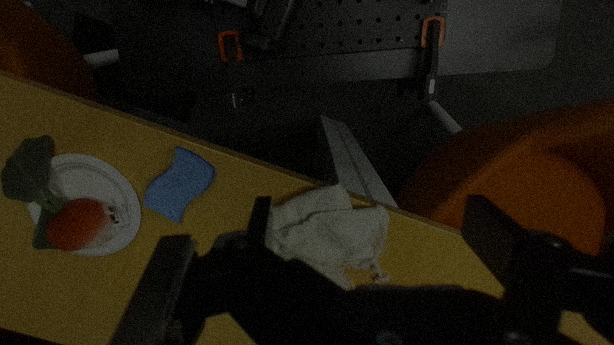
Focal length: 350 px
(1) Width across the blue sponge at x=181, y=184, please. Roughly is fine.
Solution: 6 cm
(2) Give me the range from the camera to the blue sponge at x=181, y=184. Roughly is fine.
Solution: 54 cm
